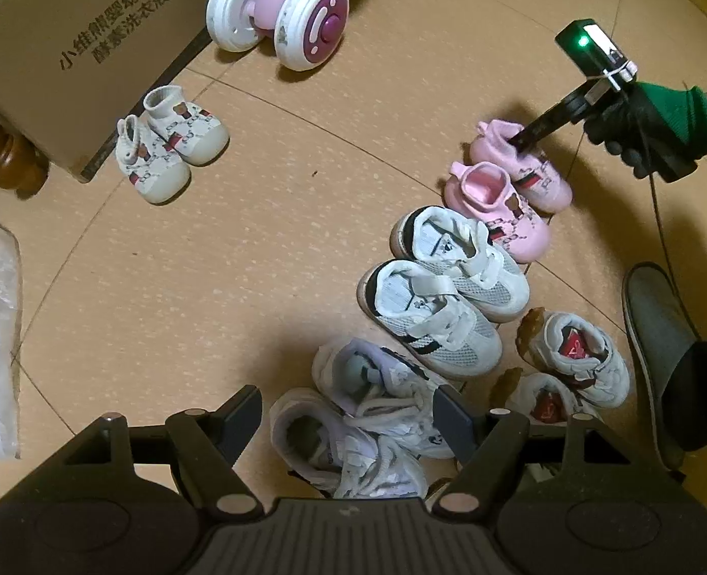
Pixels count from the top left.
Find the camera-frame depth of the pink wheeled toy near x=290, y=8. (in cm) 34.3 cm
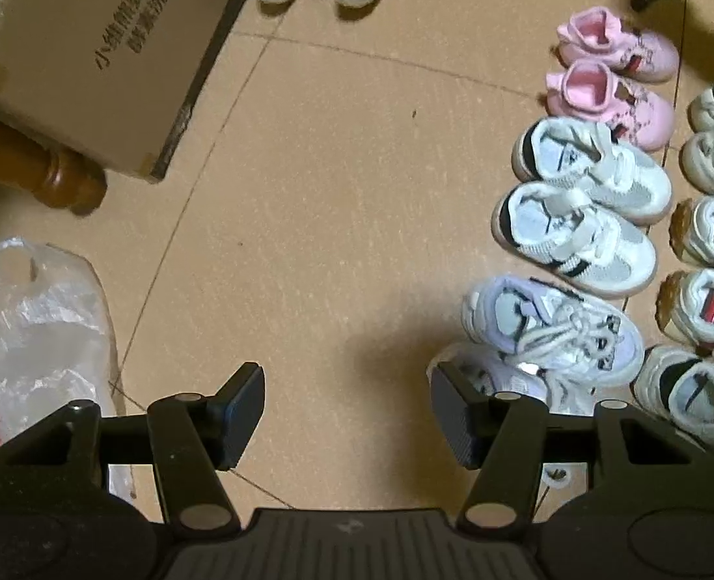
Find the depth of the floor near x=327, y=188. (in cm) 50.5 cm
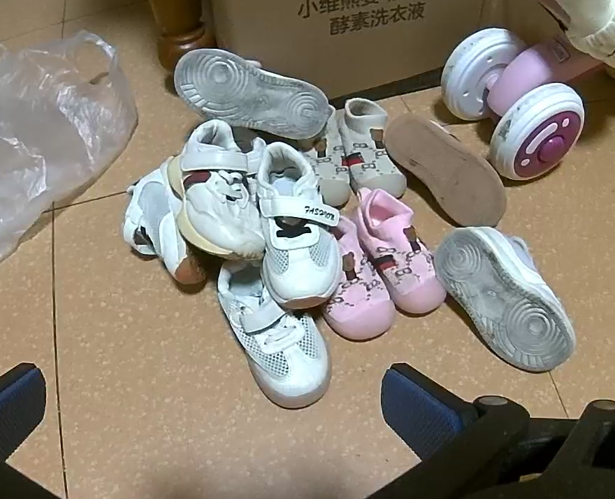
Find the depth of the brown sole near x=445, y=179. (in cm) 57.1 cm
